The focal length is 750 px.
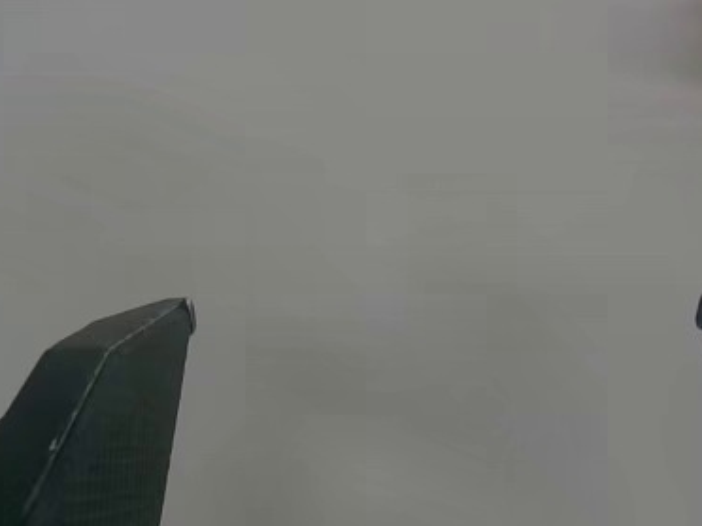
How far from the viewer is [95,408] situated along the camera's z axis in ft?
0.222

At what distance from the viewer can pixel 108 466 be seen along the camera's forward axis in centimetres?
6.9

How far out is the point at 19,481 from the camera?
0.059m

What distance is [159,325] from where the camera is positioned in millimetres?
88

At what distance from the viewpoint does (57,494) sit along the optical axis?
0.061m
